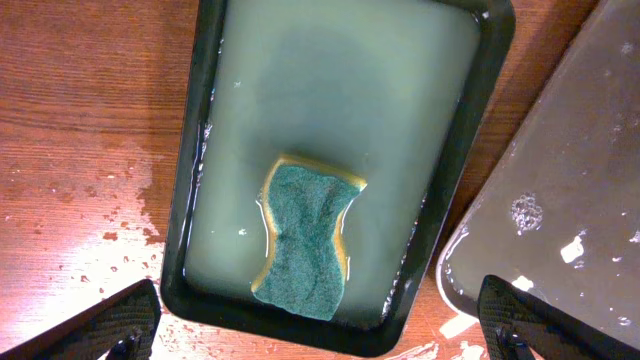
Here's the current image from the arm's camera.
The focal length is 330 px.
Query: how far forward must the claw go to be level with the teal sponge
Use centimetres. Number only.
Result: 13.7
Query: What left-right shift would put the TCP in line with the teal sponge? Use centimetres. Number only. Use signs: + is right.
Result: -0.7
